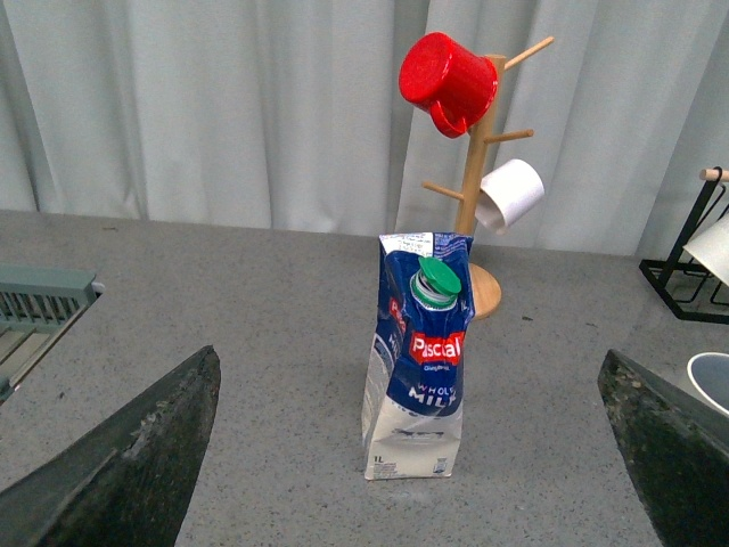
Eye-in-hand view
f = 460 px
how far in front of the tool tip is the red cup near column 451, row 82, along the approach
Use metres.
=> 0.362 m or so.
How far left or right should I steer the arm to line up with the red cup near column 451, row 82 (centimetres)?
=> 6.9 cm to the right.
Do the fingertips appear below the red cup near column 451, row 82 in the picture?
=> Yes.
